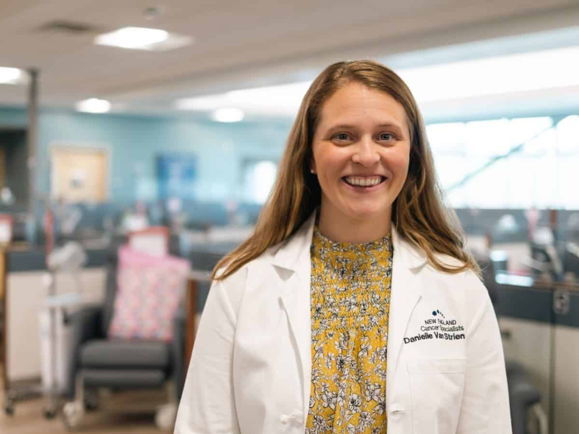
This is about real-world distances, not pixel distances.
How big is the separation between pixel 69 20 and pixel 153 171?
7873 millimetres

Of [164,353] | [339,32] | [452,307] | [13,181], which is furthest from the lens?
[13,181]

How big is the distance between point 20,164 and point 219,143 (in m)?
3.70

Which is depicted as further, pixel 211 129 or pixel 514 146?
pixel 211 129

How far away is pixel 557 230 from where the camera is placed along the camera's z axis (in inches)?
168

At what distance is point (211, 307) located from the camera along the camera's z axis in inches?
53.8

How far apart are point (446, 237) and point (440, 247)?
0.03 m

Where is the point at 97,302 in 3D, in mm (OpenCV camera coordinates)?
(-1267, 567, 4980)

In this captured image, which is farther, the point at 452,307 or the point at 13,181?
the point at 13,181

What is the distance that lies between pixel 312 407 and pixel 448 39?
5696 mm

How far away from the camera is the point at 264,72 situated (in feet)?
27.9

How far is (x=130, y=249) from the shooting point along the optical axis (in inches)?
192

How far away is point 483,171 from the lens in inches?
459

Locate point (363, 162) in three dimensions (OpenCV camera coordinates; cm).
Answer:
(13, -9, 128)

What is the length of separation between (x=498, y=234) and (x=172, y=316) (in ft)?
14.2

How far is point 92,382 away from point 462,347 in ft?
11.5

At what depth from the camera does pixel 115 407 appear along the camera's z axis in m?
5.05

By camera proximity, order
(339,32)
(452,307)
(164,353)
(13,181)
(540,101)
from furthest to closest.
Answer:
(13,181) → (540,101) → (339,32) → (164,353) → (452,307)

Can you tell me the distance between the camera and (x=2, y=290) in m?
5.31

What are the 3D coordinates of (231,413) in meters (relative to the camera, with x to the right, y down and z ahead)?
(-0.10, 0.35, 1.34)

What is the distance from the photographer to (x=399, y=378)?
128 centimetres

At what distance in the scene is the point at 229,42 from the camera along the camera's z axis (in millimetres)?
7336

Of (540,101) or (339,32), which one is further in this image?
(540,101)
